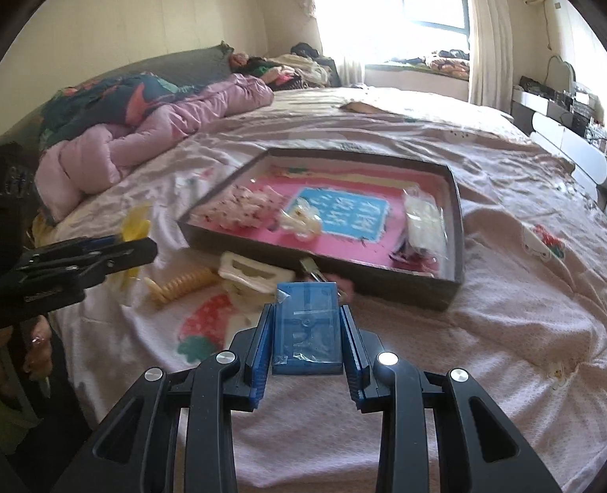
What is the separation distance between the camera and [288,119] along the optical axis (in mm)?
666

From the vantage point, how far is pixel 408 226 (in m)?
0.212

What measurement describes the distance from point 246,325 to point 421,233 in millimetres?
175

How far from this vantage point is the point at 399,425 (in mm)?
44

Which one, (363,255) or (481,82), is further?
(481,82)

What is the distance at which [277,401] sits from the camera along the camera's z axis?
0.446 feet

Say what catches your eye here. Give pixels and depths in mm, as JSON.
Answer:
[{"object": "tray", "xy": [452, 287], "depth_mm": 155}, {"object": "blue packet", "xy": [306, 328], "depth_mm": 96}]

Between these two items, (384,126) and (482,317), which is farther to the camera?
(384,126)

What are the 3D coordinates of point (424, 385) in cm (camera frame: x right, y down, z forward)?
(3.9, 4.4, 6.2)

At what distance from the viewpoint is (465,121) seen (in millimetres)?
655

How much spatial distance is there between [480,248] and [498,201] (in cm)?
12.8

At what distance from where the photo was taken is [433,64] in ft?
5.856

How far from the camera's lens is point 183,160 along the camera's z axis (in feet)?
1.722

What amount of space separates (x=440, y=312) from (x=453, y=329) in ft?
0.065

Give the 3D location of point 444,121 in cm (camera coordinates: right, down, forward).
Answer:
(46.5, -41.9, 63.0)

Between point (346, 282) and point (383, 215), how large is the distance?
0.132 meters

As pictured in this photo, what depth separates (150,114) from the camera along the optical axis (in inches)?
27.11

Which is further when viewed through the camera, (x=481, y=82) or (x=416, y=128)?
(x=481, y=82)
